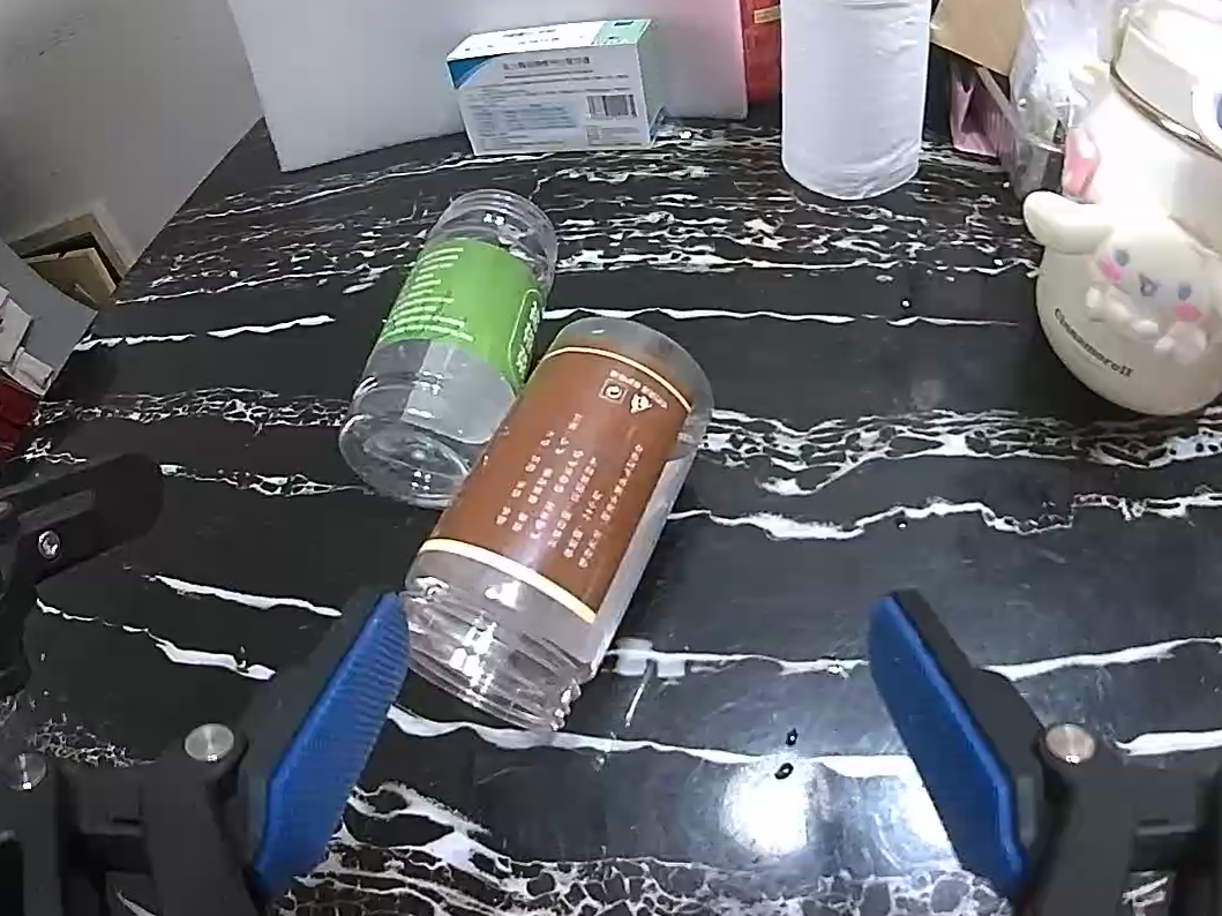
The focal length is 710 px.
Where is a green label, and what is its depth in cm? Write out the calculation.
Location: (471, 294)
Edges: (404, 284), (537, 327)
Apparent span = √((537 − 404)² + (327 − 284)²) = 140 px
Real span ≈ 5.4 cm
Depth = focal length × real span / apparent span = 710 × 5.4 / 140 = 27.4 cm
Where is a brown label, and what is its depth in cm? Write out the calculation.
Location: (555, 497)
Edges: (495, 436), (645, 506)
Apparent span = √((645 − 495)² + (506 − 436)²) = 166 px
Real span ≈ 4.8 cm
Depth = focal length × real span / apparent span = 710 × 4.8 / 166 = 20.5 cm
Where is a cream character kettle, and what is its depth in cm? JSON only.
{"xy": [1170, 237], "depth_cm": 16.9}
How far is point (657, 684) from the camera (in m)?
0.209
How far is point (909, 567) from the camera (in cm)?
22.1
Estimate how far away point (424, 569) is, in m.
0.183
